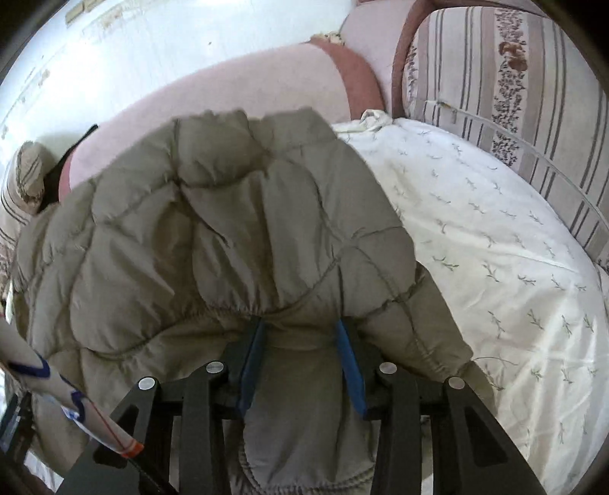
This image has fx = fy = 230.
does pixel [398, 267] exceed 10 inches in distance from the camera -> No
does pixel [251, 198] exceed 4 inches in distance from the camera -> Yes
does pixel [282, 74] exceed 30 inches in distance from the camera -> No
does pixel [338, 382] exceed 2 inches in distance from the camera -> Yes
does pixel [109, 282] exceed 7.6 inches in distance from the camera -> No
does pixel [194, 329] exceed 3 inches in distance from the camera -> Yes
